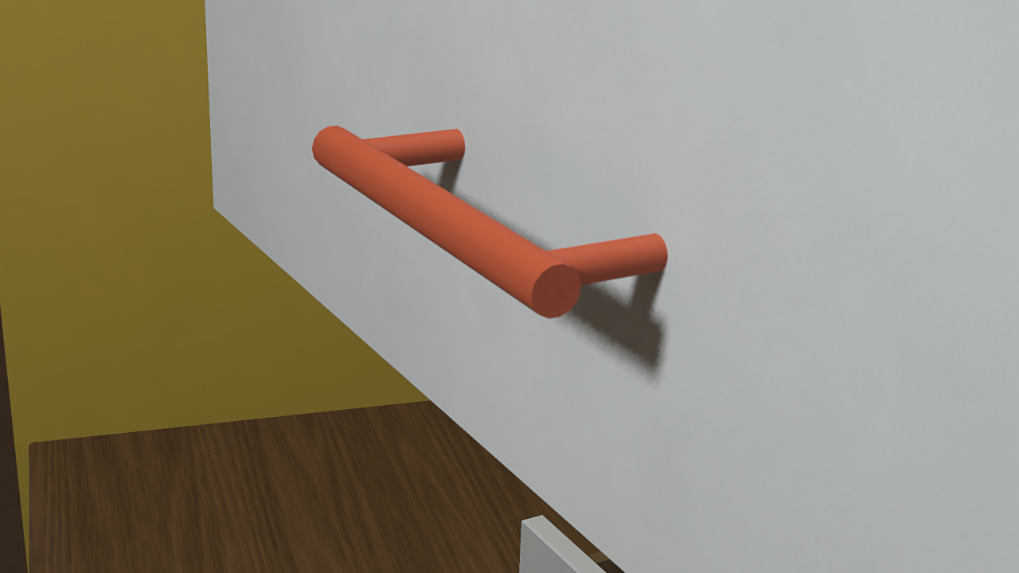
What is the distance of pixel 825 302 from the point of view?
245mm

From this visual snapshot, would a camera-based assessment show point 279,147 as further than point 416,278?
Yes

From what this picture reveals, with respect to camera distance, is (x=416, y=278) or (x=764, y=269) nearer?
(x=764, y=269)

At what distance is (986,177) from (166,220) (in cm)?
89.6

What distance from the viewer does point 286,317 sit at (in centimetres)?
110.0

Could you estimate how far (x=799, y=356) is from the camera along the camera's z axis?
0.253m

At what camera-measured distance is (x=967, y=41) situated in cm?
20.8

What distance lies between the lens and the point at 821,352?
248 mm

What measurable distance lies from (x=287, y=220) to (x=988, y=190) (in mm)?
303

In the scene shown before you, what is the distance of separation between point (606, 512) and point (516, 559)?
639 millimetres

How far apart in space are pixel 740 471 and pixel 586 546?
0.705m

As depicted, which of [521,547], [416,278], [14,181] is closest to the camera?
[416,278]

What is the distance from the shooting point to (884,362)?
0.234 meters

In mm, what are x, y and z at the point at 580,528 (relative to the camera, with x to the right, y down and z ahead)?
(17, 57, 332)

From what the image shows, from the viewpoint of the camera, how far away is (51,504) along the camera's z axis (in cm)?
99.0

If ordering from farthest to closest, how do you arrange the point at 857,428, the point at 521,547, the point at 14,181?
the point at 14,181 > the point at 521,547 > the point at 857,428

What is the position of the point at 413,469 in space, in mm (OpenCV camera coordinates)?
(-72, 137, 1056)

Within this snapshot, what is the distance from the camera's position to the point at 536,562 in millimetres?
672

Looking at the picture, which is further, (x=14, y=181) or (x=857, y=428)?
(x=14, y=181)

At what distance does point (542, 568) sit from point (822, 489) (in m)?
0.428

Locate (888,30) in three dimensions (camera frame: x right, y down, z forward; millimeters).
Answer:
(60, -40, 222)

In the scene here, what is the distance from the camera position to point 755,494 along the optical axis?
27.1cm
